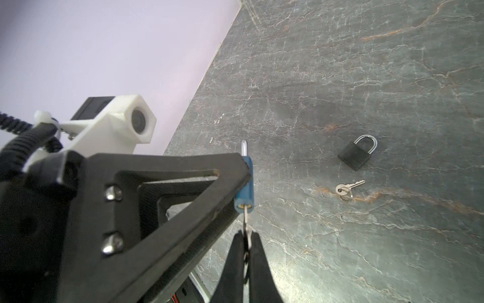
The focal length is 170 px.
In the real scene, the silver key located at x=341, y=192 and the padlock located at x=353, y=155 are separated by 5.3 centimetres, point to point.
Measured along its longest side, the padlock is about 5.3 centimetres.
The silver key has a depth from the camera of 24.8 centimetres.
